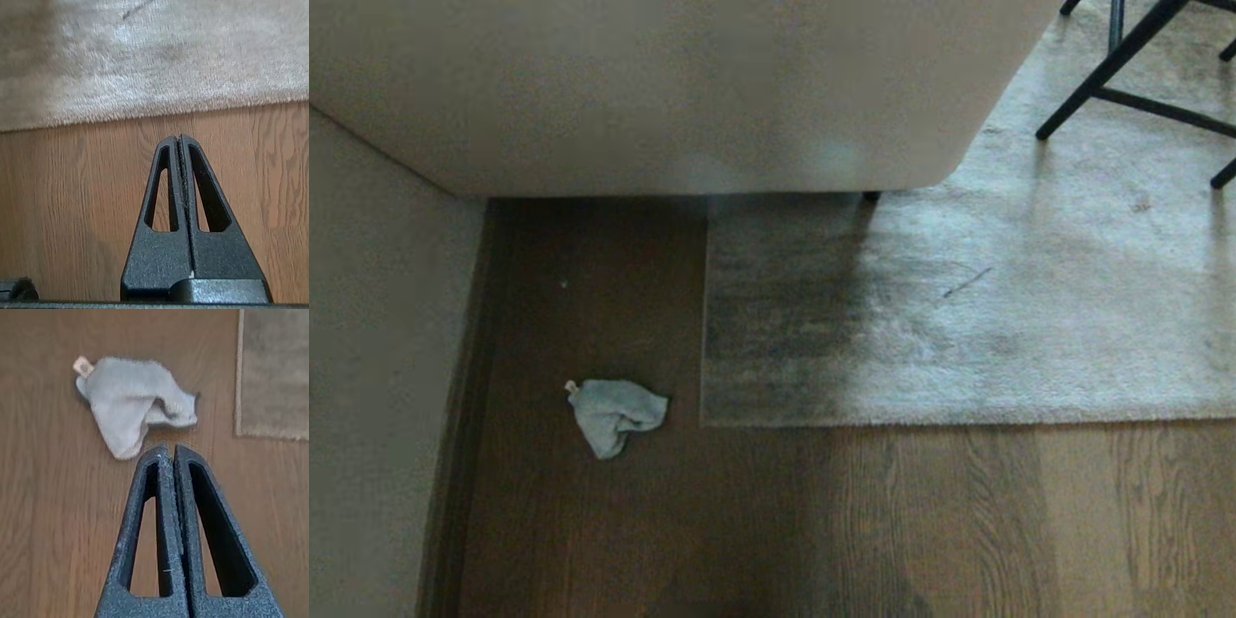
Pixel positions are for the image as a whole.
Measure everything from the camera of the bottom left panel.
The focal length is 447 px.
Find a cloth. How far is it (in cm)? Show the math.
Pixel: (133, 401)
Edges: (93, 414), (170, 373)
Span in the image = √((170 − 93)² + (414 − 373)²) = 87 px
Actual span ≈ 12.0 cm
Depth = focal length × actual span / span in the image = 447 × 12.0 / 87 = 61.7 cm
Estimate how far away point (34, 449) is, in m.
0.646
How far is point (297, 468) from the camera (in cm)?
65.3
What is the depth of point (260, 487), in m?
0.649
